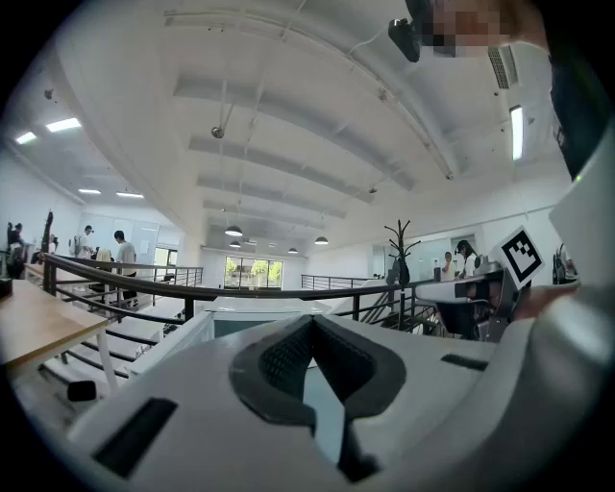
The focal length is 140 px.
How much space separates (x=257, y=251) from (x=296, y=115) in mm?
5052

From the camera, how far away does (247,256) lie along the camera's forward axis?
5686mm

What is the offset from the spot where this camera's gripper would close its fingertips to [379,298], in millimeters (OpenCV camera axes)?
(1932, 1451, 3559)

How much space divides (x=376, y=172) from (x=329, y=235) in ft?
11.006

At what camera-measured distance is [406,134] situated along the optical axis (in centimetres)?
213.6

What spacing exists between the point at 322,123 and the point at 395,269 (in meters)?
2.752

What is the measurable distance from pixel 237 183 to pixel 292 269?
3.849m

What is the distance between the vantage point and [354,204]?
505.0 cm

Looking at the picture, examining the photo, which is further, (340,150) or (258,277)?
(258,277)

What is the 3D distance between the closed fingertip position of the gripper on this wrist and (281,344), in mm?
48

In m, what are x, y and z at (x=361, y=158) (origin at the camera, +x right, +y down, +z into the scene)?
(1.157, -1.901, 2.818)

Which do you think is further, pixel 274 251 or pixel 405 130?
pixel 274 251

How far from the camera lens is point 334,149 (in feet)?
9.475

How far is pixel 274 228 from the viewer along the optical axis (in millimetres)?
6170

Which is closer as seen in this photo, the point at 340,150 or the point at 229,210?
the point at 340,150

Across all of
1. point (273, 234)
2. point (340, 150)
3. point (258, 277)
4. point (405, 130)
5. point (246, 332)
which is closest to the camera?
point (246, 332)

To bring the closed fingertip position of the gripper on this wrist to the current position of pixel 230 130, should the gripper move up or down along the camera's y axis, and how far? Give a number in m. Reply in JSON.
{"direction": "up", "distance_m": 2.345}

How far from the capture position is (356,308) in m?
1.362

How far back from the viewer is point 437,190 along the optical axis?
3508 mm

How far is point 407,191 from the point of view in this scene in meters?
4.044

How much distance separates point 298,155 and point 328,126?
1.053m

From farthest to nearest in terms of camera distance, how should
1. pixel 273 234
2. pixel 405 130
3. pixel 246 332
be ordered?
pixel 273 234, pixel 405 130, pixel 246 332

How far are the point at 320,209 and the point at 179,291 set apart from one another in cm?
499.6

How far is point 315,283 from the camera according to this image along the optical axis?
18.891 feet

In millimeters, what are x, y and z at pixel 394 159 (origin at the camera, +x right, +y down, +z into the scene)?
(2058, -2064, 2915)

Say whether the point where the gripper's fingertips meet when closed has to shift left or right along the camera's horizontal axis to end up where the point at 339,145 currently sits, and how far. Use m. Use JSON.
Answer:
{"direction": "right", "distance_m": 0.596}

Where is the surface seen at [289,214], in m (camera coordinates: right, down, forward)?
(-0.767, -1.171, 5.630)
